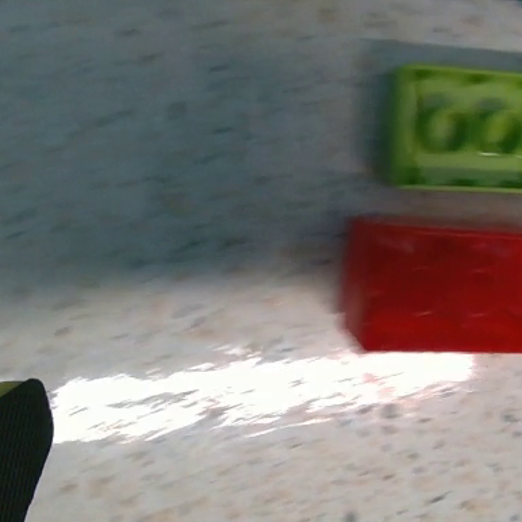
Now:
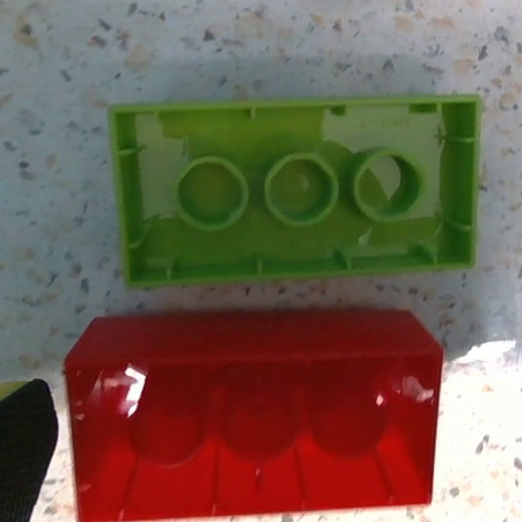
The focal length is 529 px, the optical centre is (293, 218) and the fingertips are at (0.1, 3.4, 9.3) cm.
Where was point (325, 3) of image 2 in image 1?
[518, 17]
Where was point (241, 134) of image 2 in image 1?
[473, 92]
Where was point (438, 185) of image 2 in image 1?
out of view
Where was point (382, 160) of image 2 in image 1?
out of view
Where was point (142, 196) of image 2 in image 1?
[408, 127]
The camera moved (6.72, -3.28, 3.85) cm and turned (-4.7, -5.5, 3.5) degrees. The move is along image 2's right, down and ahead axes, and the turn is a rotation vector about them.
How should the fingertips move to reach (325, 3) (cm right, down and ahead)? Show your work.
Same point in image 1: (518, 17)
Lens distortion: small
With the camera's turn undone = (518, 17) rotated by (4.7, 5.5, -3.5) degrees = (575, -62)
Disparity in x = 575 − 325 = 250 px
Pixels from centre = 575 − 293 = 282 px
Depth = (focal length × move right − pixels from centre × move ahead) / disparity = (529 × 6.72 − 282 × 3.85) / 250 = (3554.88 − 1085.7) / 250 = 2469.18 / 250 = 9.9 cm
Right of the camera = (x − centre x) × depth / focal length = (325 − 293) × 9.9 / 529 = 0.6 cm
Down from the camera = (y − centre y) × depth / focal length = (3 − 218) × 9.9 / 529 = -4.0 cm
Offset = (right, down, depth) − fingertips = (0.6, -4.0, 9.9) − (0.1, 3.4, 9.3) = (0.5, -7.4, 0.6) cm
Between the fingers? no
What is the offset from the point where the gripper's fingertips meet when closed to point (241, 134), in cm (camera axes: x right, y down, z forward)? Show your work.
Same point in image 1: (473, 92)
Lens distortion: small
With the camera's turn undone = (473, 92) rotated by (4.7, 5.5, -3.5) degrees = (527, 26)
Disparity in x = 527 − 241 = 286 px
Pixels from centre = 527 − 293 = 234 px
Depth = (focal length × move right − pixels from centre × move ahead) / disparity = (529 × 6.72 − 234 × 3.85) / 286 = (3554.88 − 900.9) / 286 = 2653.98 / 286 = 9.3 cm
Right of the camera = (x − centre x) × depth / focal length = (241 − 293) × 9.3 / 529 = -0.9 cm
Down from the camera = (y − centre y) × depth / focal length = (134 − 218) × 9.3 / 529 = -1.5 cm
Offset = (right, down, depth) − fingertips = (-0.9, -1.5, 9.3) − (0.1, 3.4, 9.3) = (-1.0, -4.9, 0.0) cm
Between the fingers? no
